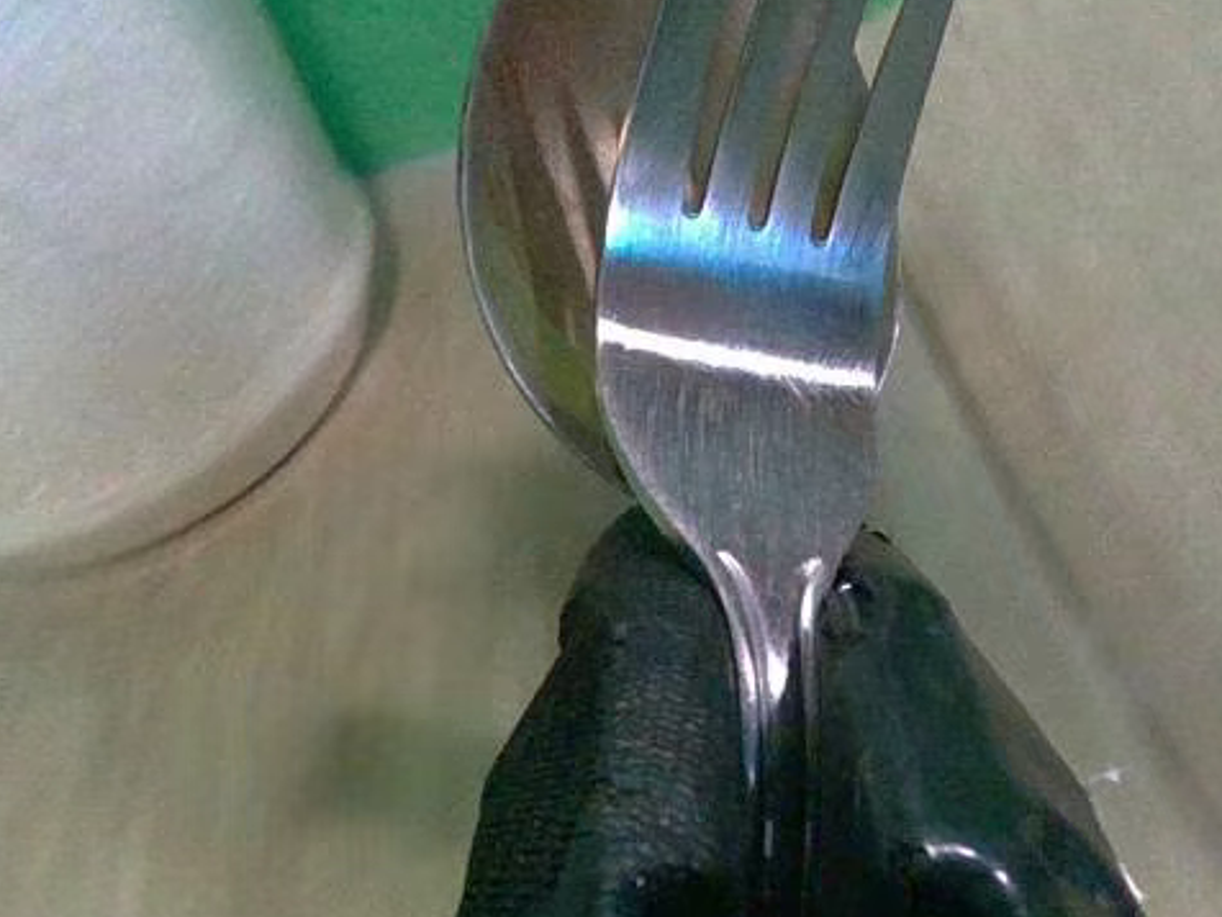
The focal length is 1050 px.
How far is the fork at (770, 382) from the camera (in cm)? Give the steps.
Real span ~ 2.6 cm
Edges: (595, 351), (875, 402)
Span in the image = sqrt((875 - 595)**2 + (402 - 351)**2) = 285 px
Depth = focal length * real span / span in the image = 1050 * 2.6 / 285 = 9.6 cm
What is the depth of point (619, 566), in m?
0.083
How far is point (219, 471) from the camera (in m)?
0.176
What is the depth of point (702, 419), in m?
0.091
